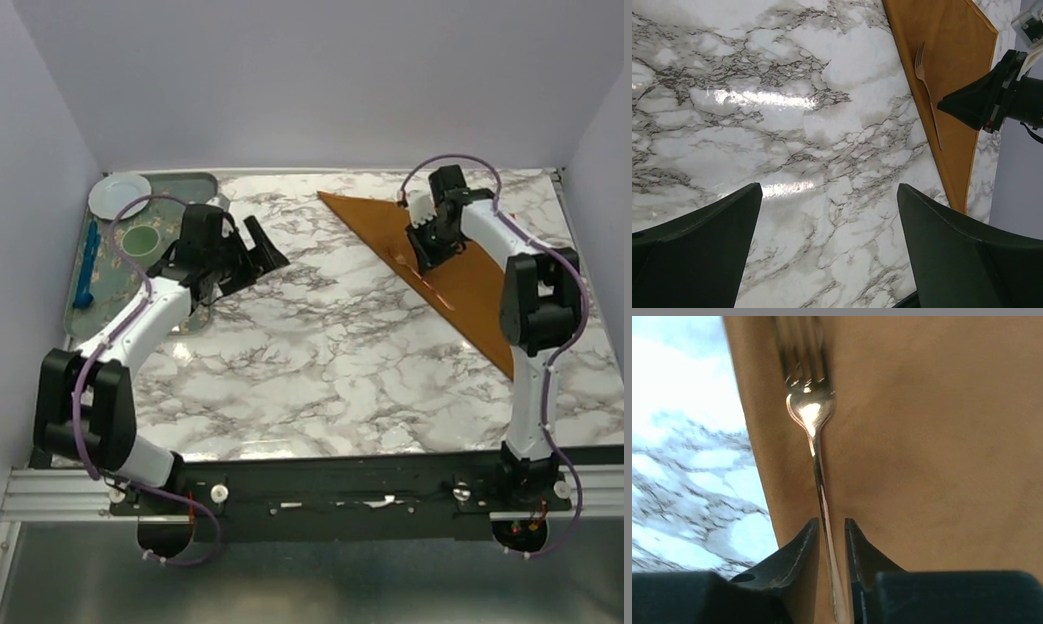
(1) The fork at x=808, y=412 sideways from the fingers: how far (cm)? A rough figure will do.
Solution: left: 1 cm
(2) Distance the end effector must still advance to draw even with the fork at x=808, y=412 (cm)? A rough figure will do.
Solution: roughly 4 cm
